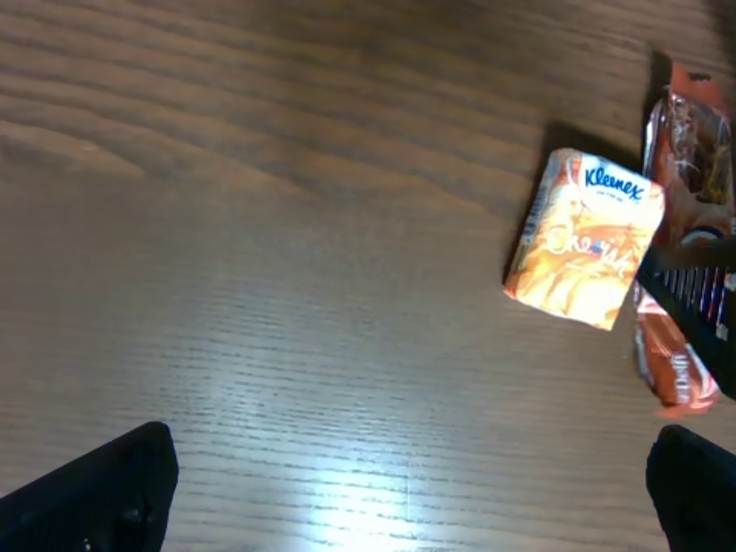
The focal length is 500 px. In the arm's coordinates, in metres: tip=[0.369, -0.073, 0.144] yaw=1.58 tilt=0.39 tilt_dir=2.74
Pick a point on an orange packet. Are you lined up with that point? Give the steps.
Orange packet: pixel (598, 206)
Spot straight below the gripper: (358, 313)
Offset right in the image ≈ 0.107 m
Offset up in the image ≈ 0.053 m
Image right, in the arm's axes = (cos(yaw), sin(yaw)) = (cos(1.58), sin(1.58)) = (-0.009, 1.000)
Image up, in the arm's axes = (-sin(yaw), cos(yaw)) = (-1.000, -0.009)
Move = offset right × image right + offset up × image up = 0.107 × (-0.009, 1.000) + 0.053 × (-1.000, -0.009) = (-0.054, 0.107) m
Goal = tip + move = (0.369, -0.073) + (-0.054, 0.107) = (0.315, 0.034) m
Length of the move = √((-0.054)² + 0.107²) = 0.120 m
Lined up (within 0.02 m)? 0.120 ≥ 0.02, so no
